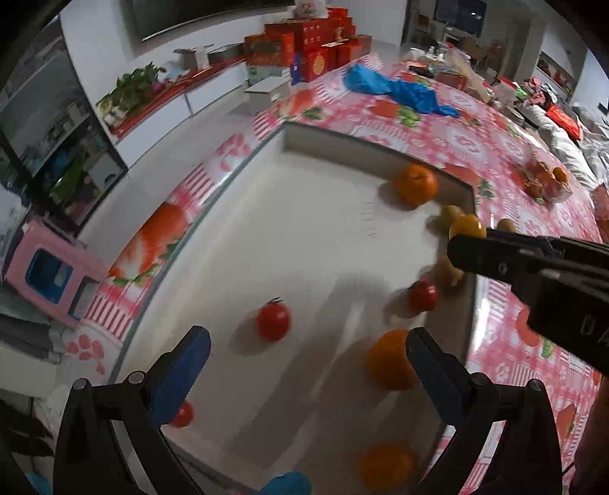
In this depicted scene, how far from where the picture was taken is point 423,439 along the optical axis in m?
0.116

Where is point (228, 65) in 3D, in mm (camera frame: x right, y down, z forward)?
(-552, -1378, 1163)

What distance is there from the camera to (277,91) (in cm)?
113.4

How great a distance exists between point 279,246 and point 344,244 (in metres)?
0.052

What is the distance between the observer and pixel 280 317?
5.61 inches

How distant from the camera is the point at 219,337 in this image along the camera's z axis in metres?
0.155

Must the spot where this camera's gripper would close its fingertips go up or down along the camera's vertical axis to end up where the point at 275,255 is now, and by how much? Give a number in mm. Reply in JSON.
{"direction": "up", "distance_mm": 39}

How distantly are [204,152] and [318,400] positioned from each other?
1.280m

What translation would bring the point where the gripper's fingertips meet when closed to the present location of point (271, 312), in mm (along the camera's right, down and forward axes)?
(-22, -3, 12)

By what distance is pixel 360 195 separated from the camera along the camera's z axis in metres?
0.211

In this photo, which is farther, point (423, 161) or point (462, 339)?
point (423, 161)

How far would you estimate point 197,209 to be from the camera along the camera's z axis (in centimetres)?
19.9

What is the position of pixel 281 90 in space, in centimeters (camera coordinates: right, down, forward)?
(-15.4, -105.3, 117.4)

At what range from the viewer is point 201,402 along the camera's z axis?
0.132 meters

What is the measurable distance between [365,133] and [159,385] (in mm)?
322

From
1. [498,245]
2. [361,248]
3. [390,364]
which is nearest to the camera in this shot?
[498,245]

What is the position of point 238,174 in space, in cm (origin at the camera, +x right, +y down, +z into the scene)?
(-5.9, -7.4, 18.7)

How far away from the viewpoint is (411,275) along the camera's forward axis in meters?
0.175

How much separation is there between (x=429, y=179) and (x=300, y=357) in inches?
7.28

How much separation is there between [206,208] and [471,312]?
0.684 ft

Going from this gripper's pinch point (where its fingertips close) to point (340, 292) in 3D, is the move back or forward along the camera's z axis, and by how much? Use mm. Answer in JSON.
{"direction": "forward", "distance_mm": 40}

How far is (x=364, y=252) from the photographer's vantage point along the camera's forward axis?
0.607 feet

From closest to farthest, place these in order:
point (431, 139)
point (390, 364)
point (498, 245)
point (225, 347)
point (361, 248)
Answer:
1. point (498, 245)
2. point (390, 364)
3. point (225, 347)
4. point (361, 248)
5. point (431, 139)

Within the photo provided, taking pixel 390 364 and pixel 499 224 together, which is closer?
pixel 390 364

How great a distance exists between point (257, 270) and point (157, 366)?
11.4 cm

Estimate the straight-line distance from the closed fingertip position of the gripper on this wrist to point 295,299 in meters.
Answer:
0.039

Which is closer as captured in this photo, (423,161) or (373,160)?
(423,161)
